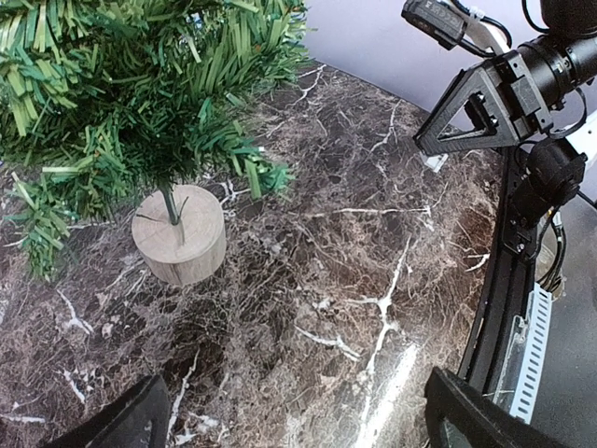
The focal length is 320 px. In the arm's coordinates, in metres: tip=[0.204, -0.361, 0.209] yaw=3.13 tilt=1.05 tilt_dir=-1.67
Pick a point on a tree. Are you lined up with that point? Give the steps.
Tree: at (125, 95)
Going straight down, the gripper lands at: (264, 414)
Error right in the image ≈ -0.086 m
Error up in the image ≈ 0.122 m
Image right, in the arm's axes = (cos(yaw), sin(yaw)) = (cos(3.13), sin(3.13)) = (-1.000, 0.012)
Image up, in the arm's axes = (-sin(yaw), cos(yaw)) = (-0.012, -1.000)
Move = error right × image right + error up × image up = -0.086 × (-1.000, 0.012) + 0.122 × (-0.012, -1.000) = (0.085, -0.123) m
Target = tip + move = (0.204, -0.361) + (0.085, -0.123) = (0.289, -0.484) m
Distance to move = √(0.085² + (-0.123)²) = 0.150 m
Lined up (within 0.02 m)? 0.150 ≥ 0.02, so no
